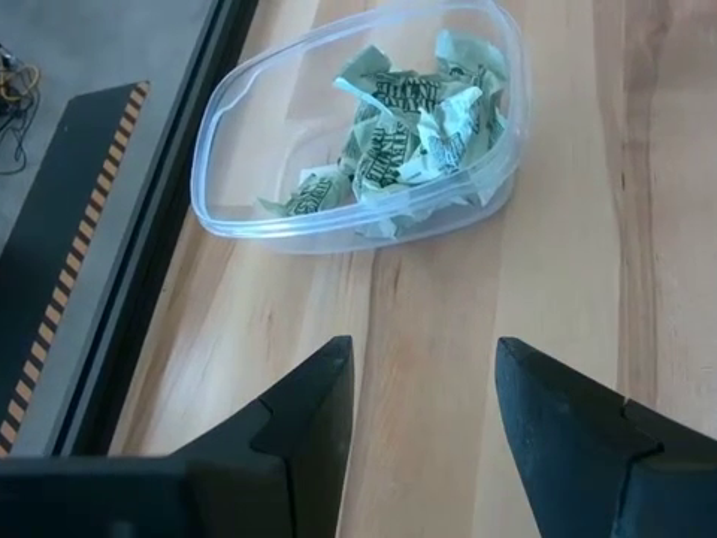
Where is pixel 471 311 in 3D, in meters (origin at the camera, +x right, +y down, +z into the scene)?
(0.045, 0.017, 0.192)

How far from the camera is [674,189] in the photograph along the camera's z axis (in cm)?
17.4

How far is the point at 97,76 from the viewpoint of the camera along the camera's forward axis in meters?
2.207

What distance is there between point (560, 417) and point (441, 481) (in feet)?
0.374

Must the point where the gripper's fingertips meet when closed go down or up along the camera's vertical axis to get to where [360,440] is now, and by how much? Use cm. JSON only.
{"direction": "down", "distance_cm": 4.8}

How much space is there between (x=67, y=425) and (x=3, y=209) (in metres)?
2.328

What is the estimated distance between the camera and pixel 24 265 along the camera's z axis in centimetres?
186.1

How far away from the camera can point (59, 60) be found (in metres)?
2.435

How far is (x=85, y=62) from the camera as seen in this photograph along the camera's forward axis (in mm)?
2308

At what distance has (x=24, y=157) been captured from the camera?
2208mm

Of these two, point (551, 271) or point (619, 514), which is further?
point (551, 271)

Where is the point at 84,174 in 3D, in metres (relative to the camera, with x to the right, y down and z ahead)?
(-1.060, -0.367, 1.921)

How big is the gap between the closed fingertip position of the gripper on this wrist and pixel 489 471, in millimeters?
84

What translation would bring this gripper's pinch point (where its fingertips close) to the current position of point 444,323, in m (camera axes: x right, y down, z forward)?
(0.019, 0.002, 0.086)

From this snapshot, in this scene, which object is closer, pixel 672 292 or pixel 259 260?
pixel 672 292

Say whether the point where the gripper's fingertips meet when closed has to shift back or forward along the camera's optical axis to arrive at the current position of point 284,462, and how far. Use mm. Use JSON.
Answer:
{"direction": "back", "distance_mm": 52}

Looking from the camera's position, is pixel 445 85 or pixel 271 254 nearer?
pixel 445 85

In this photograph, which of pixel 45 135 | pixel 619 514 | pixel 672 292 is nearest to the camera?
pixel 619 514

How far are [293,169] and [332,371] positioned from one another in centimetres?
19.4

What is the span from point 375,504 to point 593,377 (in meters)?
0.093

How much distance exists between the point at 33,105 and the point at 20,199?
58.4 centimetres

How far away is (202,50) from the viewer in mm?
312

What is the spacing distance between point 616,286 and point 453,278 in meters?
0.062

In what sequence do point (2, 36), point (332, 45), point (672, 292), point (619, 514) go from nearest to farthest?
point (619, 514)
point (672, 292)
point (332, 45)
point (2, 36)

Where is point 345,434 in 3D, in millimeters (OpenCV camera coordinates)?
(-2, 31, 91)

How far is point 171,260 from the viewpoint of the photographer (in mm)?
279

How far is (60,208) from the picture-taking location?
1.905 meters
